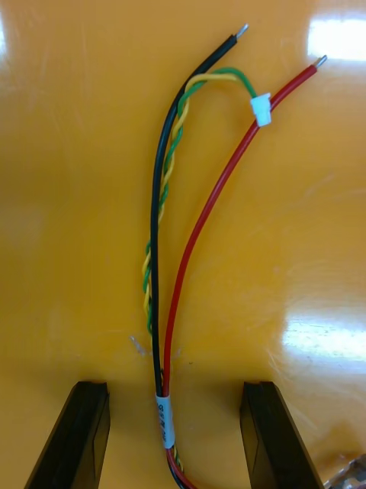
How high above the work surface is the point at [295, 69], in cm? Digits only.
0.0

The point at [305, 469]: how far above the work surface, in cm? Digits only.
2.9

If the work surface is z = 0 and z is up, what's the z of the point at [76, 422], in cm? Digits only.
1.7

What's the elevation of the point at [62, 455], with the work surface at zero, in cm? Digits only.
2.6

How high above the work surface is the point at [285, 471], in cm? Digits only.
2.9

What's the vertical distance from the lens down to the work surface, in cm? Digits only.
7.6

